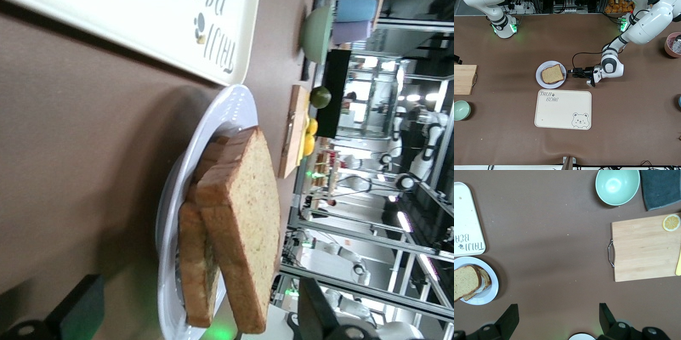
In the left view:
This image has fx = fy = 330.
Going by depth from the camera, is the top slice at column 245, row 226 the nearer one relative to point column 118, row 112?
no
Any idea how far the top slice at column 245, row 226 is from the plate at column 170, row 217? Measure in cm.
Close to 4.8 centimeters.
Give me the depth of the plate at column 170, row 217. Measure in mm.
188 millimeters.
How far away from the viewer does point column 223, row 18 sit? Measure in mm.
Point column 223, row 18 sits about 288 millimeters away.
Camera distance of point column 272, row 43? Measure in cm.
Roughly 50.0 centimeters from the viewpoint.
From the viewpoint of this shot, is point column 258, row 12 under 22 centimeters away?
no
